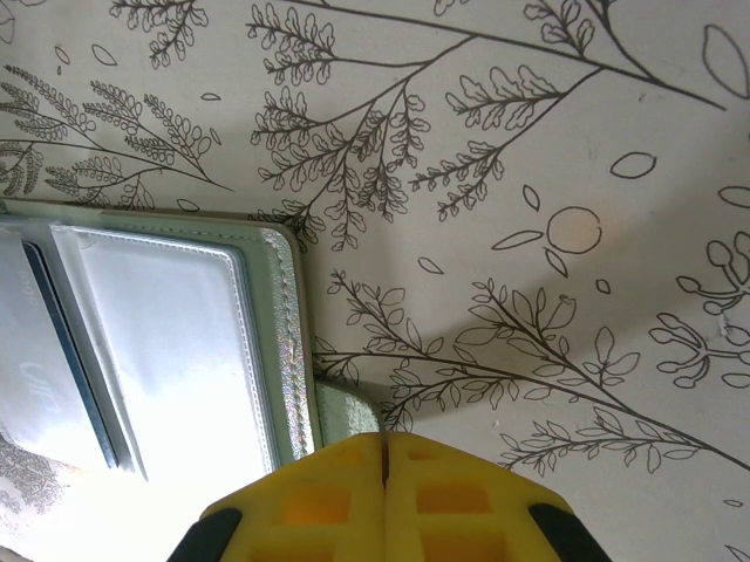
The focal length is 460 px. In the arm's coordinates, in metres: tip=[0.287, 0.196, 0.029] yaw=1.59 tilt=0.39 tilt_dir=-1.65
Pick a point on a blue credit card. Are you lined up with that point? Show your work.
Blue credit card: pixel (32, 251)
Going straight down, the gripper lands at: (413, 400)
Gap right in the image: about -0.108 m
Gap up in the image: about 0.029 m
Image right, in the arm's axes = (cos(yaw), sin(yaw)) = (cos(1.59), sin(1.59)) = (-0.019, 1.000)
Image up, in the arm's axes = (-sin(yaw), cos(yaw)) = (-1.000, -0.019)
Move = gap right * image right + gap up * image up = -0.108 * (-0.019, 1.000) + 0.029 * (-1.000, -0.019) = (-0.027, -0.109) m
Target = tip + move = (0.287, 0.196) + (-0.027, -0.109) = (0.260, 0.087) m
Length of the move = sqrt((-0.027)^2 + (-0.109)^2) = 0.112 m
Lined up (within 0.02 m)? 0.112 >= 0.02, so no
